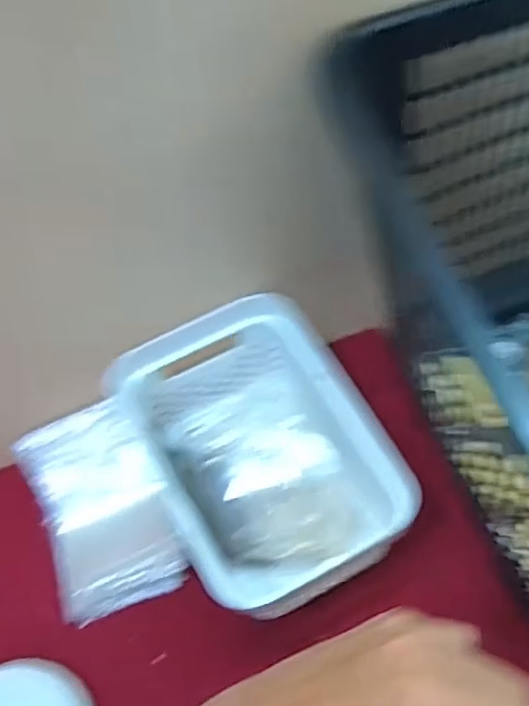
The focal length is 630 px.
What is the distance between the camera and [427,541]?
22.87 inches

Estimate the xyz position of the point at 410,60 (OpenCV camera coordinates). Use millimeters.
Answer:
(103, -183, 466)

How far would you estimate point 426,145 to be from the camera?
19.98 inches

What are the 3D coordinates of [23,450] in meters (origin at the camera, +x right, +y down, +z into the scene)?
(-0.210, 0.097, 0.585)

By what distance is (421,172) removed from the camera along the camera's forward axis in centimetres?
52.2

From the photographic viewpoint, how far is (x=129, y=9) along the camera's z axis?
2.462ft

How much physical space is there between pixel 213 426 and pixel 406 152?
11.59 inches

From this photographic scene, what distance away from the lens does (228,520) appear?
56.5 centimetres

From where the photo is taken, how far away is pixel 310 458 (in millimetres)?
585

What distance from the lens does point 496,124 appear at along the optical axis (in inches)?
20.16

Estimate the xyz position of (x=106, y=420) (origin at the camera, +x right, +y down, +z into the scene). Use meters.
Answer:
(-0.141, 0.073, 0.606)

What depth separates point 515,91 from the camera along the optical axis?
0.50 metres

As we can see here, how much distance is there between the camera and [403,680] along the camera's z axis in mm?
182

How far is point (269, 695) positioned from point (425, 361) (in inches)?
16.69
